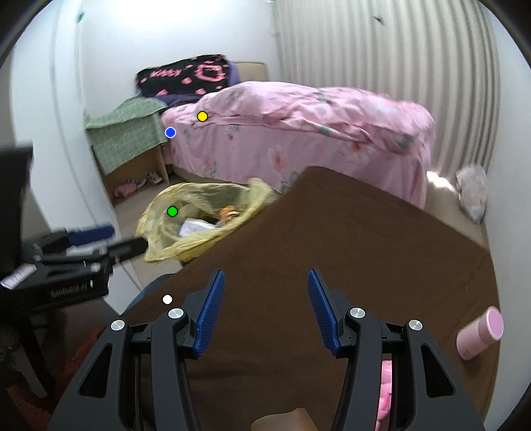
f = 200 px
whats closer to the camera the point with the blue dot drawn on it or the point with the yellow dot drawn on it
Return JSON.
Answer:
{"estimate": "point with the yellow dot drawn on it"}
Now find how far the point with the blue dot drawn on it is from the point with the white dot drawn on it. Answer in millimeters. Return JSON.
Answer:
{"estimate_mm": 1564}
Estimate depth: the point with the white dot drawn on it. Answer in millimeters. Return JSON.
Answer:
{"estimate_mm": 226}
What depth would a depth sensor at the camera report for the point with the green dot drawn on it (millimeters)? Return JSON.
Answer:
{"estimate_mm": 440}
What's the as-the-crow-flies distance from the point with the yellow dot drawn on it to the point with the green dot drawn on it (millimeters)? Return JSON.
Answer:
{"estimate_mm": 811}
